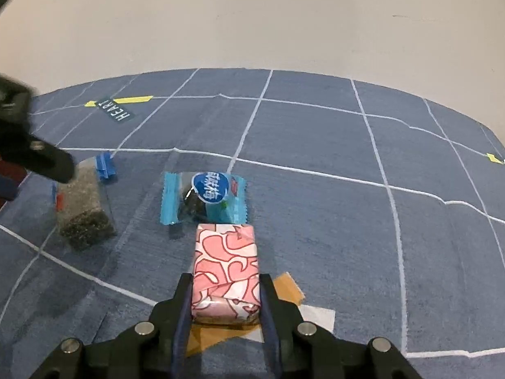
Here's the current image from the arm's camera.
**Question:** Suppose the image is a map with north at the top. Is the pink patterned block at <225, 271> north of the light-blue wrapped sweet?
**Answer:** No

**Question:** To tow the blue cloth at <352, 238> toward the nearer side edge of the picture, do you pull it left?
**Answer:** No

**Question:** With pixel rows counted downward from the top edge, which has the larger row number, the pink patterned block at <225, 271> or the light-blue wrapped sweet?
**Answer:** The pink patterned block

